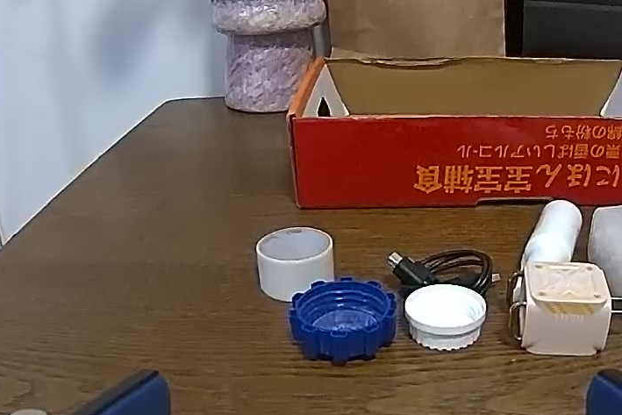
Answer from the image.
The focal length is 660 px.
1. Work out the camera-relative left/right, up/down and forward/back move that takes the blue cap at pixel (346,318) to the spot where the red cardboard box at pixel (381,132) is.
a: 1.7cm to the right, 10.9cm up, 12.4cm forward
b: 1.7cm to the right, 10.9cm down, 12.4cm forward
a
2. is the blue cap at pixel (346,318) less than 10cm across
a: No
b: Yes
b
